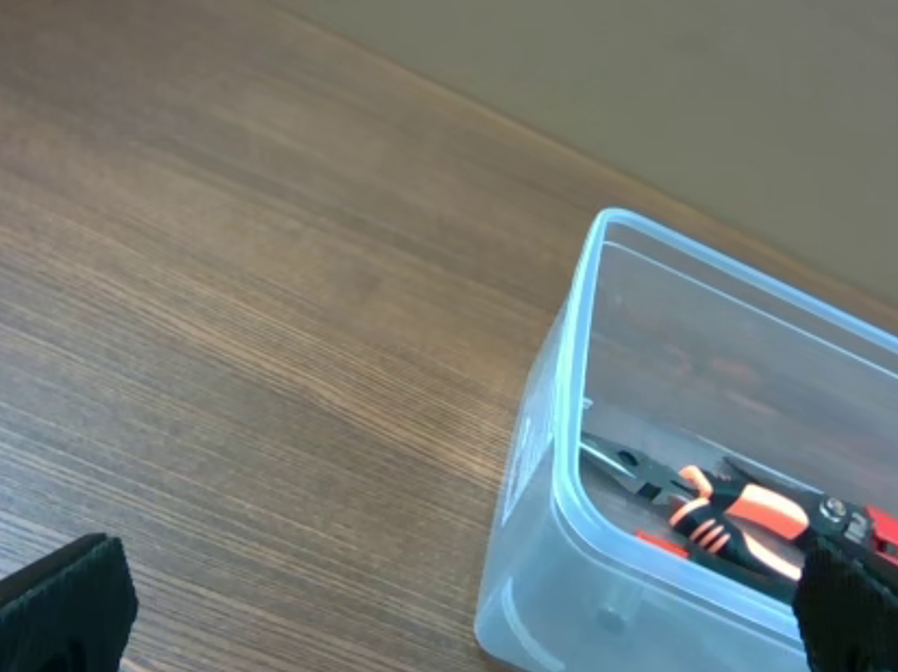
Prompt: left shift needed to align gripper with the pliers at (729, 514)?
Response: no

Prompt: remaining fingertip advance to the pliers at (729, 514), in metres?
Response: Still 0.195m.

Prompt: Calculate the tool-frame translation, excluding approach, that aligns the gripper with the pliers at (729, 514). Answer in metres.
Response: Go 0.126m to the right and 0.163m down.

